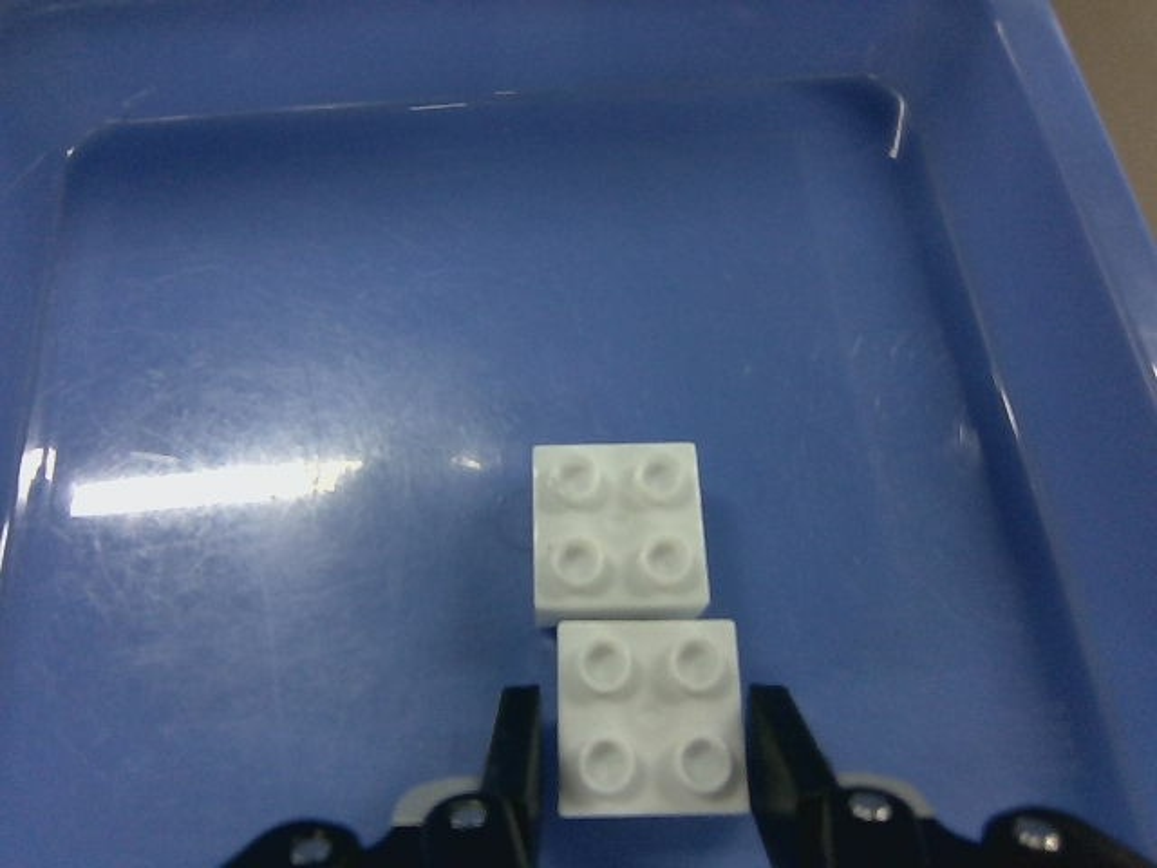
### How wide is the block located at [648, 688] where the fingers would close on it (inches)?
1.2 in

